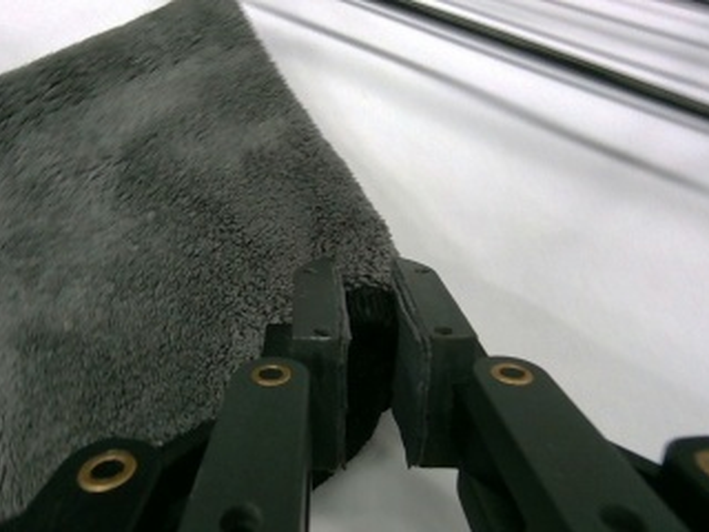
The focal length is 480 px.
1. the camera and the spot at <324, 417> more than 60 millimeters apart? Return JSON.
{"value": true}
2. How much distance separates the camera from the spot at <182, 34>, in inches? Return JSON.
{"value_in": 7.4}
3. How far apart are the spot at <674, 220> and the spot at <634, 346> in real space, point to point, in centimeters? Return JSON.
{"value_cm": 4.0}
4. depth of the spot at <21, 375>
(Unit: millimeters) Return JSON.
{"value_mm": 106}
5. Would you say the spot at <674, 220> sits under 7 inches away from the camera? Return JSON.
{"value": true}
